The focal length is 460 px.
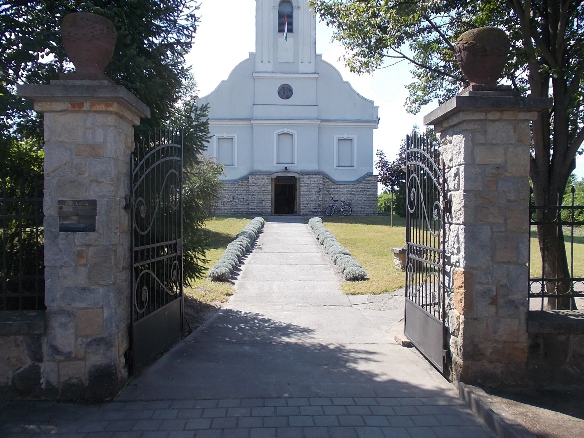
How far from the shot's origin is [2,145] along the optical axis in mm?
5117

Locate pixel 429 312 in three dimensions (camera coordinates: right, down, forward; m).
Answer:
(1.55, 1.05, 5.22)

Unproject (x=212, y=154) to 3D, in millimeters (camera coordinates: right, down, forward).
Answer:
(-5149, -4167, 29812)

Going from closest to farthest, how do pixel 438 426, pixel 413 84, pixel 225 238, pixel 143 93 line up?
pixel 438 426, pixel 143 93, pixel 413 84, pixel 225 238

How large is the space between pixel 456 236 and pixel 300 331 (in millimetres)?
2886

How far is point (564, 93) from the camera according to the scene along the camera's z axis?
6.29 m

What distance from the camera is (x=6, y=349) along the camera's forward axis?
4.16 m

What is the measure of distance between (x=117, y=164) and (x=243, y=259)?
894 centimetres

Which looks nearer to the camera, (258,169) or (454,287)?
(454,287)

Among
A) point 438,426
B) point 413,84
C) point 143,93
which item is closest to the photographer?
point 438,426

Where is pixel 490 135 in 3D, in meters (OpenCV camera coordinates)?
(1.83, -0.77, 4.27)

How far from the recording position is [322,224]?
22047mm

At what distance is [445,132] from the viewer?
4734 mm

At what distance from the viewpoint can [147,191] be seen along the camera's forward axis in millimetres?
5711

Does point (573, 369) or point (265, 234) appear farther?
point (265, 234)

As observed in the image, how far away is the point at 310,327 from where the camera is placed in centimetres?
671

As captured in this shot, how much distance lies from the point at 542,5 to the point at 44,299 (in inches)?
292

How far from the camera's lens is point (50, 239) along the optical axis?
164 inches

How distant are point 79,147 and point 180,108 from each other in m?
3.82

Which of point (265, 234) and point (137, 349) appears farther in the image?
point (265, 234)

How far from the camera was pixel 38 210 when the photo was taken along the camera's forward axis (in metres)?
4.35

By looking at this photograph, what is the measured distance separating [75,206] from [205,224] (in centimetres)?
446

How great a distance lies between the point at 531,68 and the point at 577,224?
2.73 metres
